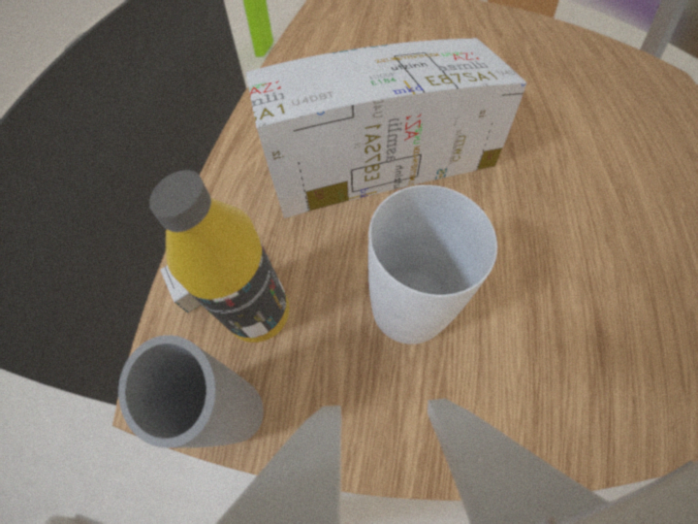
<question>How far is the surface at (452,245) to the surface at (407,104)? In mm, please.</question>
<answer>119</answer>
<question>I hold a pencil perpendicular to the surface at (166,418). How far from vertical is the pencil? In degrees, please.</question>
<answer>88</answer>
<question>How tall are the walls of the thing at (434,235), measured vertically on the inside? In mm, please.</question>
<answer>109</answer>
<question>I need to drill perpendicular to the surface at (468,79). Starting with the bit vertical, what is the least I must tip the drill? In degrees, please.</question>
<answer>0</answer>
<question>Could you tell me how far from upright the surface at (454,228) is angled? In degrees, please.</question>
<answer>1</answer>
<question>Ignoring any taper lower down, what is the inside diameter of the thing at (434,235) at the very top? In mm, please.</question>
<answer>74</answer>
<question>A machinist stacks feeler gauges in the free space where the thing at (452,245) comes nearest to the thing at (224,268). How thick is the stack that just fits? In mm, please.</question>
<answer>66</answer>
